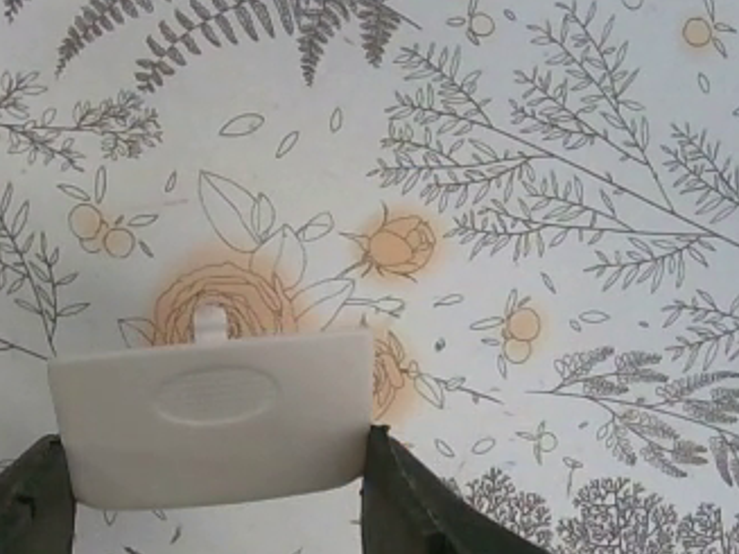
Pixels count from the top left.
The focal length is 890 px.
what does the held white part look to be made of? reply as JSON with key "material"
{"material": "plastic"}

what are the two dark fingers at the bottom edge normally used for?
gripping and holding objects

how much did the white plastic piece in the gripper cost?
Can't tell the price of the white plastic piece from a photo.

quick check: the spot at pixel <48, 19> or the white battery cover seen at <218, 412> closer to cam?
The white battery cover seen at <218, 412> is closer.

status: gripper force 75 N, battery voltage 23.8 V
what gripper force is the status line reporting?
The reported gripper force is 75 N.

